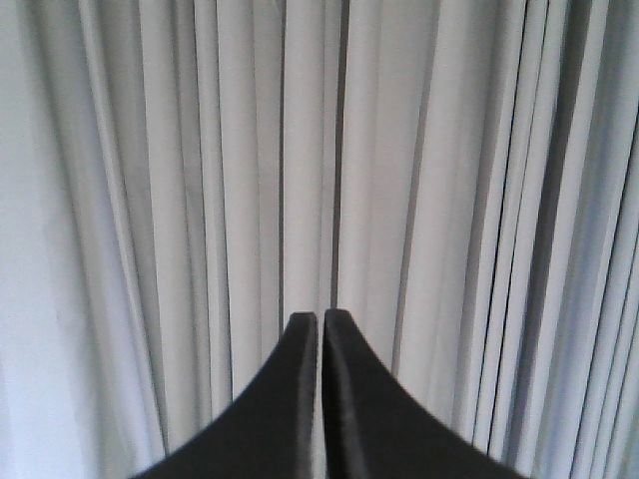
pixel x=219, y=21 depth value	78.0 centimeters.
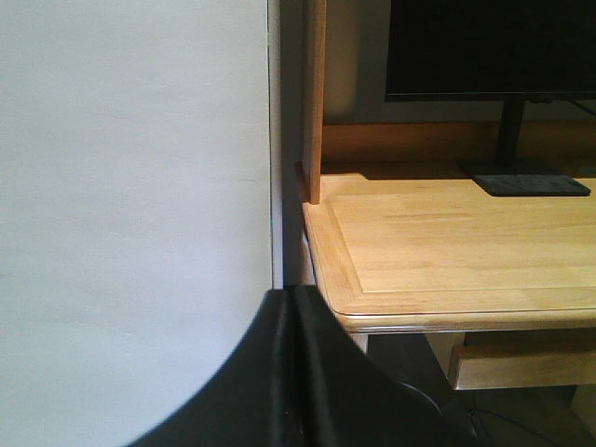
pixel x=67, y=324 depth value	81.9 centimeters.
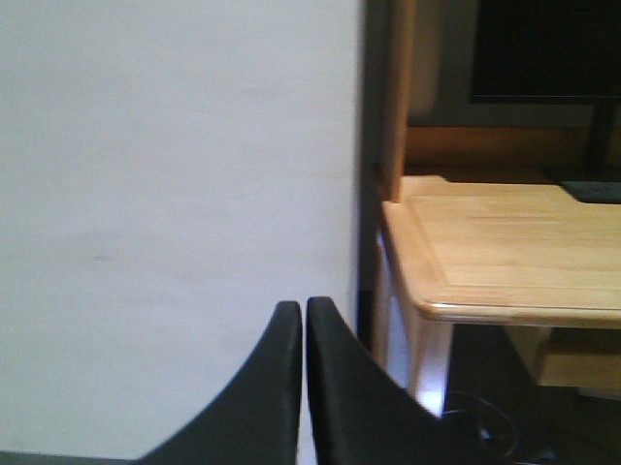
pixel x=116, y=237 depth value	84.7 centimeters.
